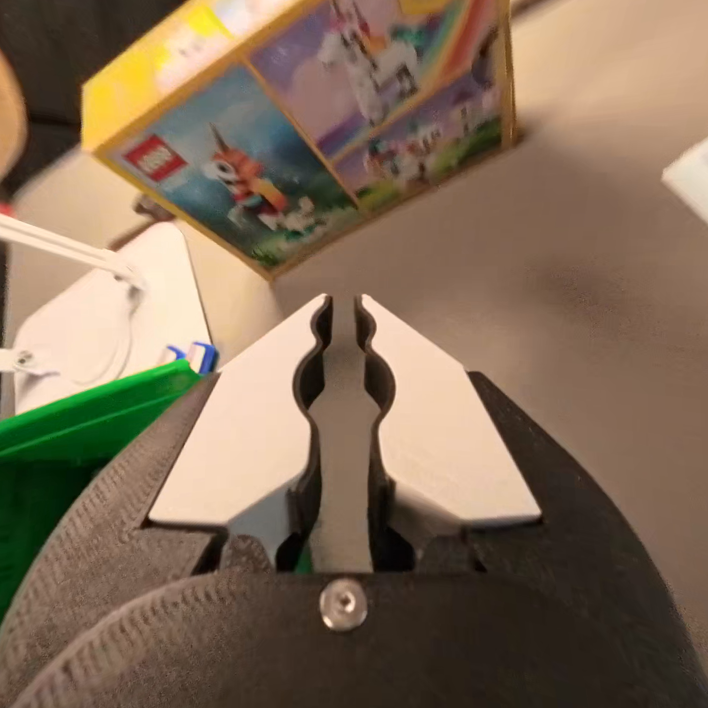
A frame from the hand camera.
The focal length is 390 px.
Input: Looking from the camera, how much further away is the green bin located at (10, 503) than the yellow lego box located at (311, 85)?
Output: 9 cm behind.
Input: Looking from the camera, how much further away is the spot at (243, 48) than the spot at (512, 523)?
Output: 8 cm behind.
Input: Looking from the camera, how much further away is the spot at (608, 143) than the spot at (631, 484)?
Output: 3 cm behind.
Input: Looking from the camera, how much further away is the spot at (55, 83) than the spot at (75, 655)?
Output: 216 cm behind.
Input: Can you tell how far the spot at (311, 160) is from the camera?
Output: That's 21 cm.
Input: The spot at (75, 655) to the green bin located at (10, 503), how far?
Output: ~30 cm
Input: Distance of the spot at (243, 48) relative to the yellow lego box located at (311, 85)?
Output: roughly 3 cm
